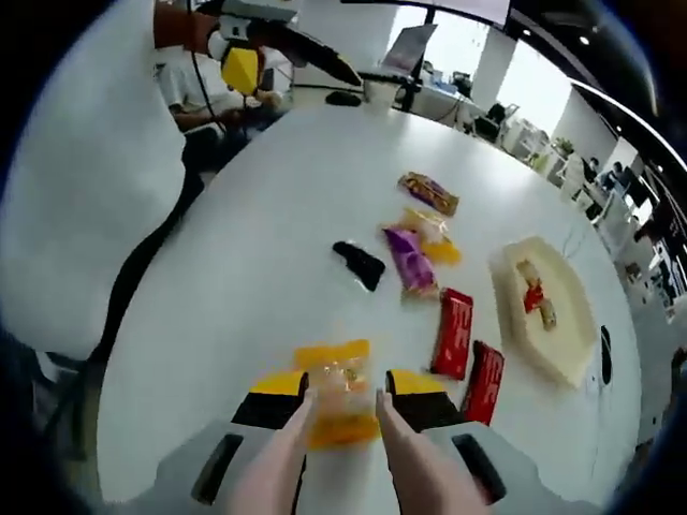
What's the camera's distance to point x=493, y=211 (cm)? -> 30.9
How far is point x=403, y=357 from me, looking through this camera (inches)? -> 6.4
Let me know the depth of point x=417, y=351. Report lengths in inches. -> 6.6
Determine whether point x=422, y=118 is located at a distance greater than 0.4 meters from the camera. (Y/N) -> Y
